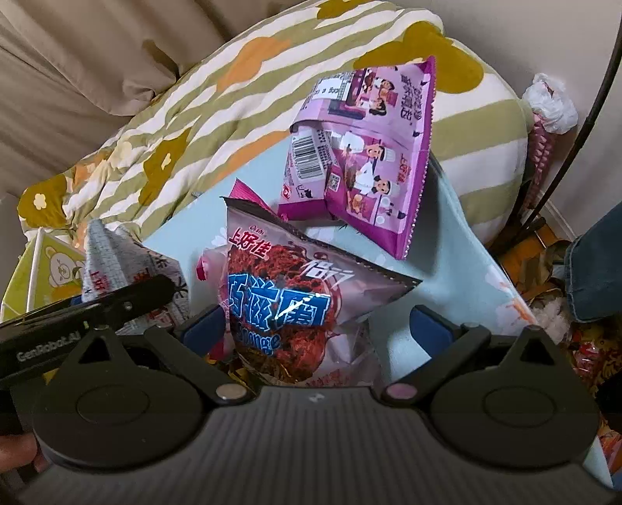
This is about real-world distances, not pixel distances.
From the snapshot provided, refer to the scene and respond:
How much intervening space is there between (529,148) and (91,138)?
1726 mm

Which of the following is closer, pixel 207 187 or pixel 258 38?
pixel 207 187

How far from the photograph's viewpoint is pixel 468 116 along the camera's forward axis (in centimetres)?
39.1

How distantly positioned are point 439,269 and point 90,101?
4.317 feet

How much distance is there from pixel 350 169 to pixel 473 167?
36.0cm

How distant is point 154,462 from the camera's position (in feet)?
0.117

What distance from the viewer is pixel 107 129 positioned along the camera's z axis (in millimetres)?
1051

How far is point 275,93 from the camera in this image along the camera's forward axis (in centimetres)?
60.0

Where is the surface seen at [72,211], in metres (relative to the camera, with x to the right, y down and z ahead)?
(-0.954, -0.130, 0.839)

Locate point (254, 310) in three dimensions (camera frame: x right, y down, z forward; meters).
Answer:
(-0.025, 0.027, 0.117)

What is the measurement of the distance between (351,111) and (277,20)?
2.945 feet

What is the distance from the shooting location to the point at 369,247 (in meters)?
0.187

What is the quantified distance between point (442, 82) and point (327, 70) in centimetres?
25.7

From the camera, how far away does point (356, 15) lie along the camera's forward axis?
23.32 inches

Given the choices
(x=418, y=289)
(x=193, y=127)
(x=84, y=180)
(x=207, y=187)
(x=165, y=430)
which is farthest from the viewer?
(x=84, y=180)

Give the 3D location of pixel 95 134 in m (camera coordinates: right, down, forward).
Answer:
(-1.077, -0.544, 1.039)

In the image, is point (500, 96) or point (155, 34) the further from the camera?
point (155, 34)

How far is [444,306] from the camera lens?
0.157 metres

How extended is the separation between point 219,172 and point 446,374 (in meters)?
0.588

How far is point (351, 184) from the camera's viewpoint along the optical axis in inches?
5.84

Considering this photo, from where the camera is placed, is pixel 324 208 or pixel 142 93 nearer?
pixel 324 208

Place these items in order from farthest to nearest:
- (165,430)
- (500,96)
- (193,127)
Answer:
1. (193,127)
2. (500,96)
3. (165,430)

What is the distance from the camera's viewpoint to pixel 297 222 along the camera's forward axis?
21.2cm
